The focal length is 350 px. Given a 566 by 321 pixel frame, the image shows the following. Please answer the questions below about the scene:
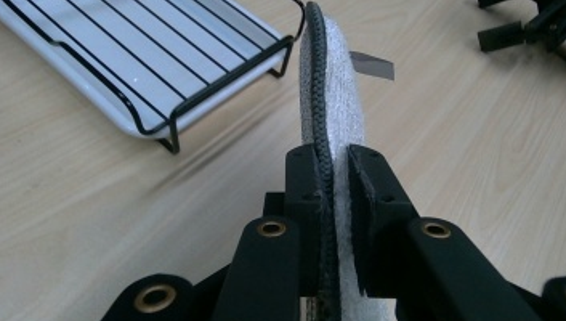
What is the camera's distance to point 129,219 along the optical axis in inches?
7.91

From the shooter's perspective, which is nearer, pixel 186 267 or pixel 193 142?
pixel 186 267

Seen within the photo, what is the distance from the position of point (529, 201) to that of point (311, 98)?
0.242 metres

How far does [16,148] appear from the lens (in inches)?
8.27

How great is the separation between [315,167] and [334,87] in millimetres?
47

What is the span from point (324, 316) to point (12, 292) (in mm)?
165

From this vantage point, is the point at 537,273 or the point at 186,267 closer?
the point at 186,267

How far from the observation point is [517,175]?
0.278m

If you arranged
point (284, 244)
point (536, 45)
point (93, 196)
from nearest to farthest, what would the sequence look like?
point (284, 244) < point (93, 196) < point (536, 45)

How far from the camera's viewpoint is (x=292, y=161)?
0.324ft

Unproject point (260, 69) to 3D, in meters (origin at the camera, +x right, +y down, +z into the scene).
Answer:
(-0.016, -0.065, 0.248)

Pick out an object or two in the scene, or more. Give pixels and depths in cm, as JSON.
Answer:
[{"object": "rack", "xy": [133, 34], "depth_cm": 26.3}, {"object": "glossy white tray", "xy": [63, 29], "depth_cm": 24.8}, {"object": "insole", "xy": [331, 95], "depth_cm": 12.6}]

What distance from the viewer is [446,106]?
307 mm

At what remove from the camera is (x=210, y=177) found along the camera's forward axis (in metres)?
0.224

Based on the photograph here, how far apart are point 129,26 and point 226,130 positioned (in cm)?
11.3

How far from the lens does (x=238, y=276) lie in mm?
59

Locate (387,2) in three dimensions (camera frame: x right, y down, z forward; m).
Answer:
(0.118, -0.180, 0.384)

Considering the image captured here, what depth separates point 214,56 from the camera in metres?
0.266
